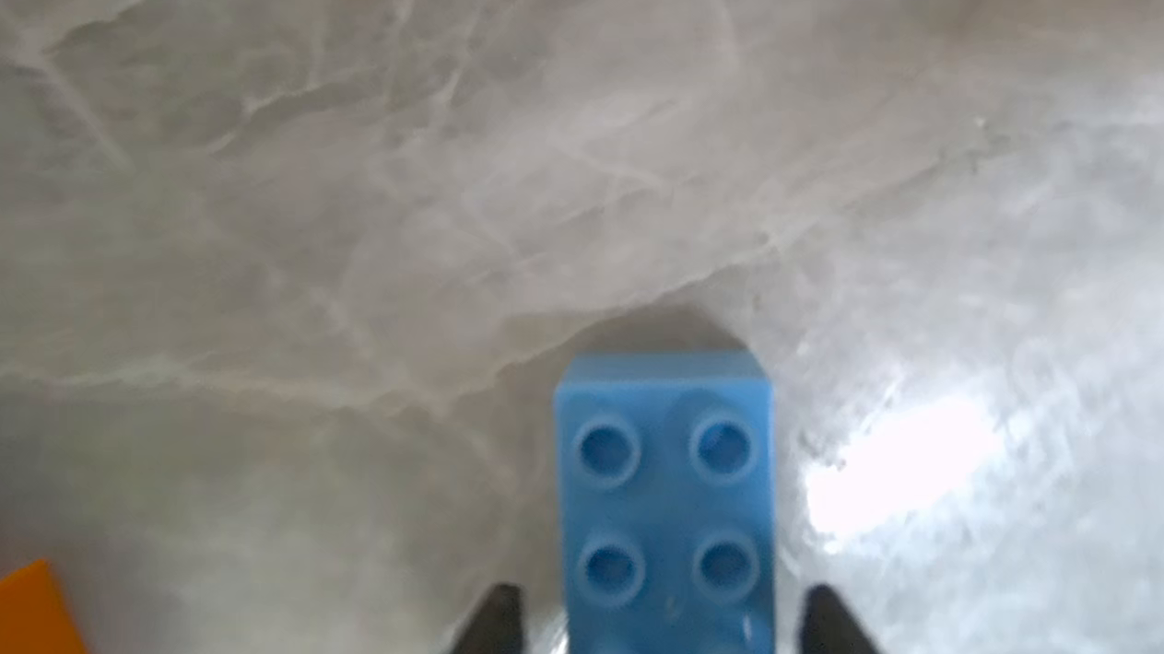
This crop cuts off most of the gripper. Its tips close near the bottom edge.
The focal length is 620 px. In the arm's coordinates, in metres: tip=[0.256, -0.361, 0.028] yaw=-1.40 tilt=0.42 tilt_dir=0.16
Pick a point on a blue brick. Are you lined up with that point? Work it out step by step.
Blue brick: at (660, 421)
Going straight down, the gripper lands at: (660, 624)
Offset right in the image ≈ 0.000 m
Offset up in the image ≈ 0.031 m
Image right, in the arm's axes = (cos(yaw), sin(yaw)) = (cos(-1.40), sin(-1.40)) = (0.170, -0.985)
Image up, in the arm's axes = (-sin(yaw), cos(yaw)) = (0.985, 0.170)
Move = offset right × image right + offset up × image up = 0.000 × (0.170, -0.985) + 0.031 × (0.985, 0.170) = (0.031, 0.005) m
Target = tip + move = (0.256, -0.361) + (0.031, 0.005) = (0.287, -0.356) m
Distance to move = √(0.031² + 0.005²) = 0.031 m
Lined up (within 0.02 m)? 0.031 ≥ 0.02, so no
